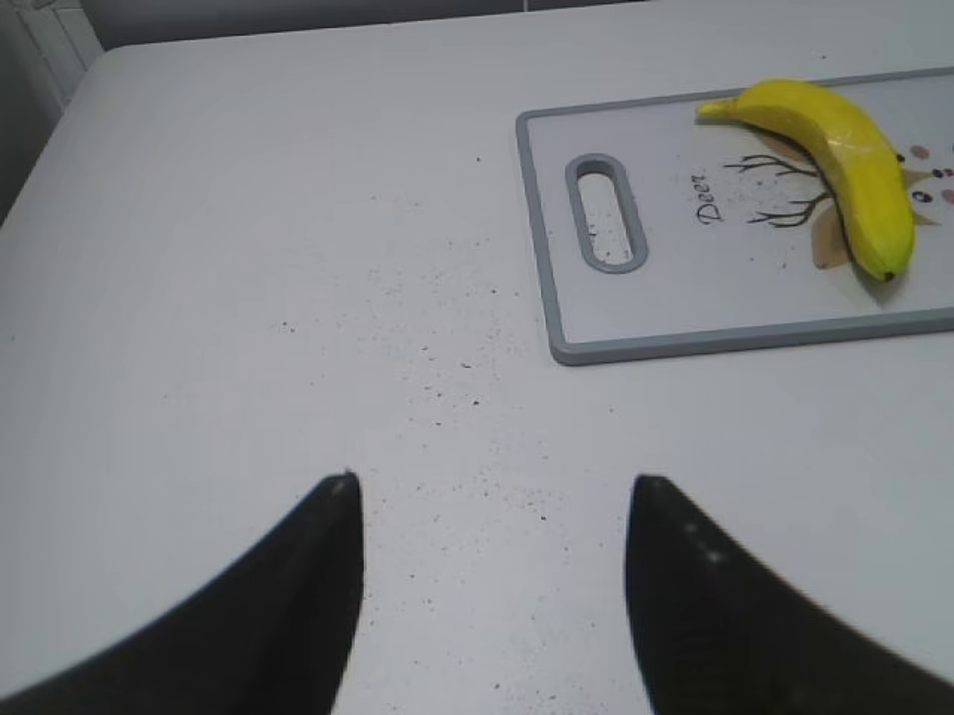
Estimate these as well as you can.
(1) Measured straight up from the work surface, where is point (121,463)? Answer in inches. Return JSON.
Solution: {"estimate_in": 0.0}
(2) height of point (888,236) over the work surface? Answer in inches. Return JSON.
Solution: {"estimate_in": 1.4}
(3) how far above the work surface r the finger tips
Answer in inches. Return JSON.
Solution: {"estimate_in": 8.4}
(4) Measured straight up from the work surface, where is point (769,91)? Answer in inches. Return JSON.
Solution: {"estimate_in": 1.3}
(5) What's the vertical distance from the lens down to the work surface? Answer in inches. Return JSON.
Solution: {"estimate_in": 12.9}
